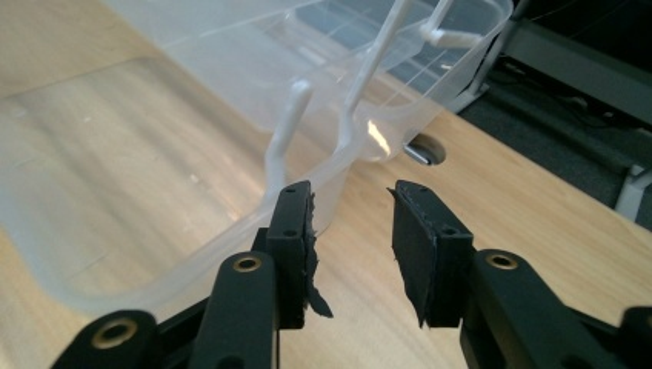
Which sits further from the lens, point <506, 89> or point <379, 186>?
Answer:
point <506, 89>
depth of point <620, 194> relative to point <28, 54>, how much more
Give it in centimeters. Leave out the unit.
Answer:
95.9
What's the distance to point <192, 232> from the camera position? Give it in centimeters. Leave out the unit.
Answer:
25.9
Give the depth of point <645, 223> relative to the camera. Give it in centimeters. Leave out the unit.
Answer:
126.7
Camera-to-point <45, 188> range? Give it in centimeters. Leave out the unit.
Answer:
26.4
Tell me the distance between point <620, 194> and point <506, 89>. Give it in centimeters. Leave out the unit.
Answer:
71.4
